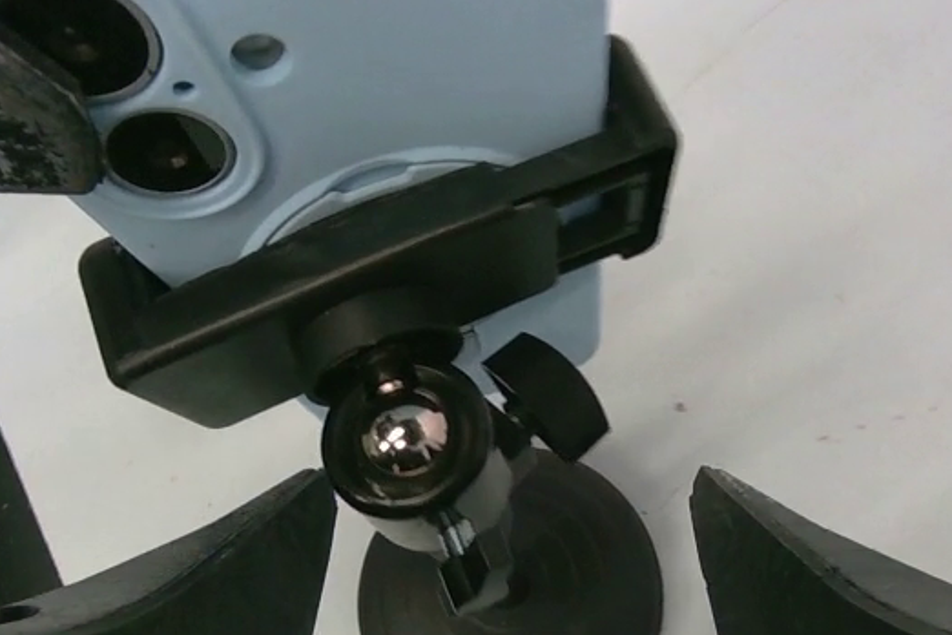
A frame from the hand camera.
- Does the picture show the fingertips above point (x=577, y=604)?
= yes
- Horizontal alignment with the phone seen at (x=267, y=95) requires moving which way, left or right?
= left
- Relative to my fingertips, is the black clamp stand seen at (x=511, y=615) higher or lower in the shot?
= lower
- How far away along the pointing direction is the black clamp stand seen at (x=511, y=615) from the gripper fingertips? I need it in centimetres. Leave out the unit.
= 2.3
